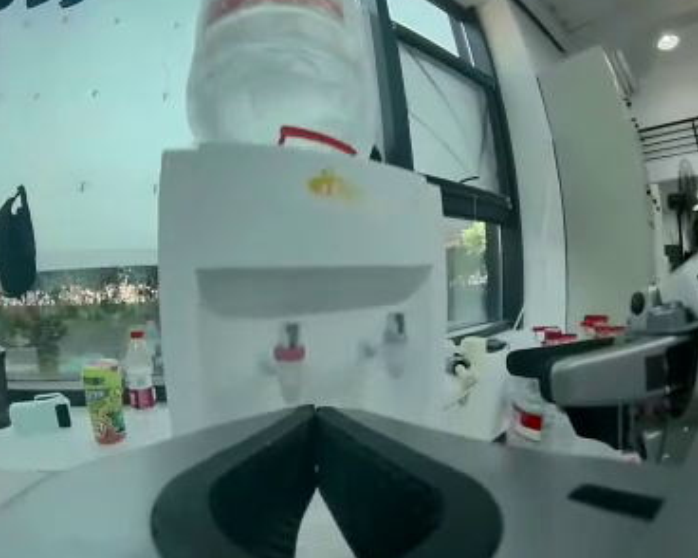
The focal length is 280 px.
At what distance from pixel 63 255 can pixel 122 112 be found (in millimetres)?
474

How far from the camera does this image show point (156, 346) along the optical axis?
2.404 ft

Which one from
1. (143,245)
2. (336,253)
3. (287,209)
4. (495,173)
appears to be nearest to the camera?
(287,209)

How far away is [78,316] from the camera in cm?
60.9

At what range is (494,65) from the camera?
155.3cm

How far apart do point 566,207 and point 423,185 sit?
1536mm

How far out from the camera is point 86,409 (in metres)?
0.55

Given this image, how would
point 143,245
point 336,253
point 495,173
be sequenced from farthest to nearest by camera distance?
1. point 495,173
2. point 143,245
3. point 336,253

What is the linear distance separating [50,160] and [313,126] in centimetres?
87.0

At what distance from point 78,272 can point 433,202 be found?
908 mm

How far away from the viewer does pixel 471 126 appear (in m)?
1.45

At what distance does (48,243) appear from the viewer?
0.55 metres

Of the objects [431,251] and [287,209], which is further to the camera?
[431,251]

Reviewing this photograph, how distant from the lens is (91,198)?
2.005ft

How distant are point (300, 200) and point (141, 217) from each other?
0.73 m

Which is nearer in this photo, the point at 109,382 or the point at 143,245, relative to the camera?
the point at 109,382

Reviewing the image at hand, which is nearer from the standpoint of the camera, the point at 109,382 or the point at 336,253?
the point at 336,253

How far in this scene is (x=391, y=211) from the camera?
11.39 inches

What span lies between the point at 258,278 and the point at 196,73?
0.28m

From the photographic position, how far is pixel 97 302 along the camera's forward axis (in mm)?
640

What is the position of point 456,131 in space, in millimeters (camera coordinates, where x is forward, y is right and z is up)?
(1370, 577, 757)

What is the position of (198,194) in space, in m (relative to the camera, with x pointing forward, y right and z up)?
(0.191, -0.113, 0.063)

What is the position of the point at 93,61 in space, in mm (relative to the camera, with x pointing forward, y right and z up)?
(560, -810, 709)
